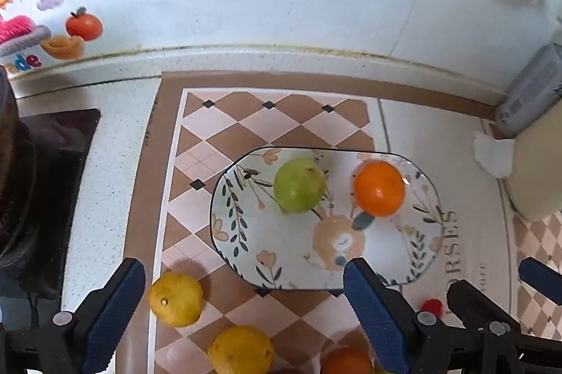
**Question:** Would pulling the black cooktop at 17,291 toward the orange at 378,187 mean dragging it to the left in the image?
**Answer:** no

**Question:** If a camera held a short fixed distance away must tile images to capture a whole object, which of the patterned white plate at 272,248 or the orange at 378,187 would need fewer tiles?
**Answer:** the orange

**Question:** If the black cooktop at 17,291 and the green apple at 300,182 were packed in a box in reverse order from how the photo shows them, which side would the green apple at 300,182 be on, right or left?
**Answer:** left

